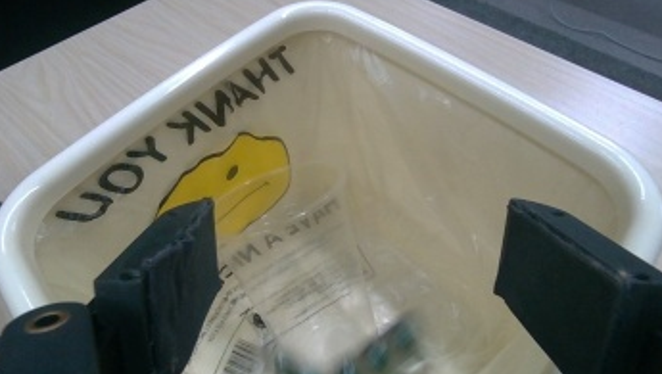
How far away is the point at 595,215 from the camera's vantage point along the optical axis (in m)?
0.138

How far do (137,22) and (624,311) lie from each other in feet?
1.638

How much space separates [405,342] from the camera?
0.788ft

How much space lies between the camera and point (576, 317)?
0.246 feet

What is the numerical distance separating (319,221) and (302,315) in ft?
0.191

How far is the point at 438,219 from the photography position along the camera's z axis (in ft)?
0.699

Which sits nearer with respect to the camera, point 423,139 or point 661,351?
point 661,351

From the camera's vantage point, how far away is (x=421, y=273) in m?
0.257

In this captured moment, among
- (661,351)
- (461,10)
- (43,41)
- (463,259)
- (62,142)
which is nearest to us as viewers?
(661,351)

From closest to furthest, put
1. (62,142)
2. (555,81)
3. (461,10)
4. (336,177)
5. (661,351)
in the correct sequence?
(661,351) < (336,177) < (62,142) < (555,81) < (461,10)

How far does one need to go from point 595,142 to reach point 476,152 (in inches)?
1.74

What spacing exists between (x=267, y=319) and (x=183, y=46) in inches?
11.84

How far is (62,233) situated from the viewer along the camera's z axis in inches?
5.65

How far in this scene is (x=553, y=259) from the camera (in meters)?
0.081

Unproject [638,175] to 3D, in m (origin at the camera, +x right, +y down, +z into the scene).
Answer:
(0.089, -0.003, 0.123)

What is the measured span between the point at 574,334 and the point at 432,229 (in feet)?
0.485

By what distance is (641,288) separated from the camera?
0.064 meters

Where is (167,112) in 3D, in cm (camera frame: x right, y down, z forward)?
(-6.2, -2.8, 15.7)

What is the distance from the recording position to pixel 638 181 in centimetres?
12.3

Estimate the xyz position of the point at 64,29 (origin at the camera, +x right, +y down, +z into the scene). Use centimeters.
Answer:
(-36.5, -21.5, 55.9)

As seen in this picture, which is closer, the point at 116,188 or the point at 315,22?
the point at 116,188

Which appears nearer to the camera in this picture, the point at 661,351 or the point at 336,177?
the point at 661,351
